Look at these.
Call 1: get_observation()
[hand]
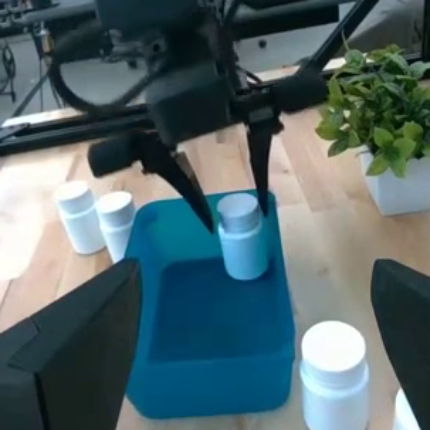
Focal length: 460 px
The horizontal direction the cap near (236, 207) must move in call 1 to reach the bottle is right.
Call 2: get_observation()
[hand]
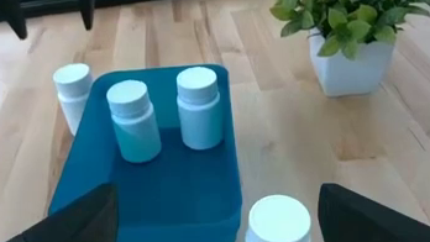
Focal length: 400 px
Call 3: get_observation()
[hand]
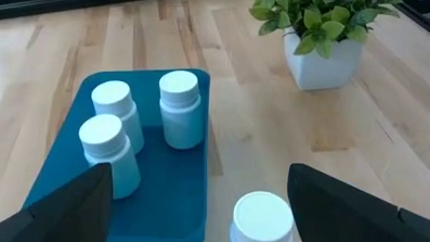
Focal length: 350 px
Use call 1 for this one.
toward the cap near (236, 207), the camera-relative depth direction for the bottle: farther
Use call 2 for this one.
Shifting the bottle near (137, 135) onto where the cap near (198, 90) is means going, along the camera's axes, 0.054 m to the right, 0.038 m up and 0.015 m back.
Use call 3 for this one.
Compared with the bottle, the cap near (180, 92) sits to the right in the photo.
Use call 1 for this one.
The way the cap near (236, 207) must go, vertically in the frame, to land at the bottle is down.
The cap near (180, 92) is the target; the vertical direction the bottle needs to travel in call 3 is up.
